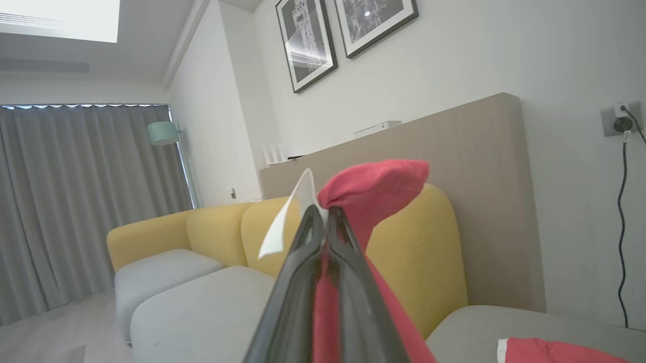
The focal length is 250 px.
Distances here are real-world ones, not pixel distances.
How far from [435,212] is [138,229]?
2456mm

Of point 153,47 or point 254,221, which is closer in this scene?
point 254,221

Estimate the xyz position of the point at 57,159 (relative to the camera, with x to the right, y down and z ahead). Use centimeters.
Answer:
(-271.0, -34.0, 238.9)

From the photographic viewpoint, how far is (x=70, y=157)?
96.74 inches

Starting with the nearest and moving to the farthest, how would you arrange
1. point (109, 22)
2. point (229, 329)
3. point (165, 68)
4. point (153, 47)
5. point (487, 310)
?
point (487, 310)
point (229, 329)
point (109, 22)
point (153, 47)
point (165, 68)

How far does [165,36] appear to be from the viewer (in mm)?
2300

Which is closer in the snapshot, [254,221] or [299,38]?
[254,221]

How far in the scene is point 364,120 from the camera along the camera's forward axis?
133.8cm

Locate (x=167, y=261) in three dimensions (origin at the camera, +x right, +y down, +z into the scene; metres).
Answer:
(-1.127, 0.499, 1.765)

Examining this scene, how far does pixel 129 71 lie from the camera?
2.673m

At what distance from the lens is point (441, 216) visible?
75.3cm

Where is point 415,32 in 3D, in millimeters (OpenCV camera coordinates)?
(400, -702, 1056)

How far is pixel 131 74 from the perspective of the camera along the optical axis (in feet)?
8.978

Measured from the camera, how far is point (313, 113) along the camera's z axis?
5.326 feet

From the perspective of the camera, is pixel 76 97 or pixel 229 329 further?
pixel 76 97

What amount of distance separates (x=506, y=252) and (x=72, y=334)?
263.4cm

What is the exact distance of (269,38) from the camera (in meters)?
1.809

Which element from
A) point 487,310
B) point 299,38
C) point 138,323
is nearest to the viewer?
point 487,310

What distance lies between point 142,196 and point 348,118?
108.04 inches

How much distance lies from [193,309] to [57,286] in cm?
260.3

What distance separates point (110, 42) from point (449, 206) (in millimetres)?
2974

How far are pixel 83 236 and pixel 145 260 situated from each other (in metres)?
1.195

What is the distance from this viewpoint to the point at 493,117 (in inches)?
28.53
